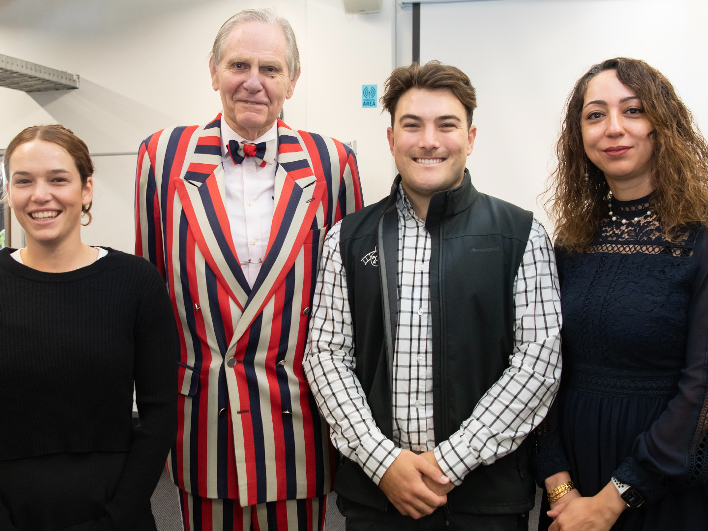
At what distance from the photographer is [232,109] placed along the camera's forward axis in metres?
1.53

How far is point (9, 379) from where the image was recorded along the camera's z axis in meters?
1.20

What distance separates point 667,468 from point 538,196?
2.38 meters

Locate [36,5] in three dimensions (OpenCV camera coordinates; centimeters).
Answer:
(-266, -218, 459)

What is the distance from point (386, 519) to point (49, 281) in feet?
3.15

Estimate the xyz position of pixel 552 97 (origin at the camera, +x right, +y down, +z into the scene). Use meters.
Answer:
(1.22, -1.03, 3.46)

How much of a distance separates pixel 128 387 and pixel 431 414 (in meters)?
0.72

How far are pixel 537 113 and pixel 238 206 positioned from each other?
8.38 feet

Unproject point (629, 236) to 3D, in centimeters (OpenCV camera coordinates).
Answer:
(66, -7, 136)

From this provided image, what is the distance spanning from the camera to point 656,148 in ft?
4.51

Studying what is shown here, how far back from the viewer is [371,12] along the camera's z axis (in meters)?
3.60

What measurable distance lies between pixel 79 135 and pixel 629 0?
4.06 m

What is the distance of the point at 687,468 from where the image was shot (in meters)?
1.18

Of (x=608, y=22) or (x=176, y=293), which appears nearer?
(x=176, y=293)

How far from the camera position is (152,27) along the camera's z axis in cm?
425

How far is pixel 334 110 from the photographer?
3.74 meters

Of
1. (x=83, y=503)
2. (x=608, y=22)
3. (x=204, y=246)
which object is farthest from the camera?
(x=608, y=22)

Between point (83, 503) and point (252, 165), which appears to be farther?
point (252, 165)

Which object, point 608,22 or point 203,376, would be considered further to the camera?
point 608,22

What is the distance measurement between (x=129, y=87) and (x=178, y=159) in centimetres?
327

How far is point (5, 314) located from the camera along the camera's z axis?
1207 mm

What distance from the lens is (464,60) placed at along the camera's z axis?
3492 millimetres

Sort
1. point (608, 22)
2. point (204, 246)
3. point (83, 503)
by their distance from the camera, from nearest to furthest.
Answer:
1. point (83, 503)
2. point (204, 246)
3. point (608, 22)
